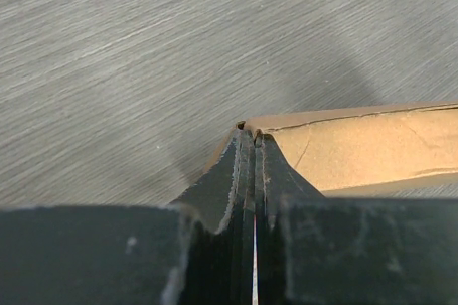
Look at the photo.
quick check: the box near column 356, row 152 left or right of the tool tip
Right.
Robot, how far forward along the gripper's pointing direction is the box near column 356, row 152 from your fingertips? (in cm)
About 0.6 cm.
